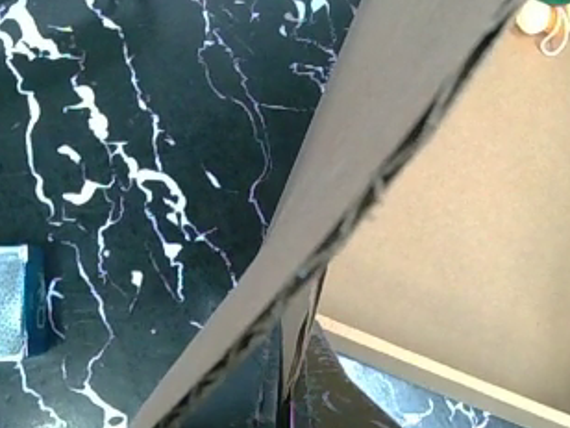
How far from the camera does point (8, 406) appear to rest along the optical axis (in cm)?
32.4

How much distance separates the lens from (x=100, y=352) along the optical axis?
33.3cm

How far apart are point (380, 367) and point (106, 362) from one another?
0.12 m

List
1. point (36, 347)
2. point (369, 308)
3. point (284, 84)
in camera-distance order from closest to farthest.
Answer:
point (36, 347) → point (369, 308) → point (284, 84)

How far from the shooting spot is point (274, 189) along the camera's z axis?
13.93 inches

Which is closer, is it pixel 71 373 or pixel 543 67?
pixel 71 373

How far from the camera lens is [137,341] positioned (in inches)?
13.21

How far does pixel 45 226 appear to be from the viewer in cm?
34.0

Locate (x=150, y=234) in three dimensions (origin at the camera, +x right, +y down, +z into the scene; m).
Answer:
(-0.064, 0.010, 0.345)

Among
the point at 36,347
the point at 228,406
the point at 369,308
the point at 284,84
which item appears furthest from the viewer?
the point at 284,84

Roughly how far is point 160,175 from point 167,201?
13 millimetres

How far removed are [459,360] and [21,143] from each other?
0.764 ft

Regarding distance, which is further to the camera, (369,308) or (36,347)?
(369,308)

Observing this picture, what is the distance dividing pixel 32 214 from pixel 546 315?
252 millimetres

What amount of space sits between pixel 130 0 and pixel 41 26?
45 mm

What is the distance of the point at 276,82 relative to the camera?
365 millimetres

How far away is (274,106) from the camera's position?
36.2cm

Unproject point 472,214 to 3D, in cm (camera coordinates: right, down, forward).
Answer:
(9.3, 0.0, 35.7)

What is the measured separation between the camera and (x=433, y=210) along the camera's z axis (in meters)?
0.36

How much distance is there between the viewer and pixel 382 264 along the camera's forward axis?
34.8 centimetres

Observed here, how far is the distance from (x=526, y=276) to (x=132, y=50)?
0.22 metres

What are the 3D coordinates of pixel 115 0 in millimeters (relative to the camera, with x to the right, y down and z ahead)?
(-84, -106, 363)

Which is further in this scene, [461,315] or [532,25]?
[532,25]
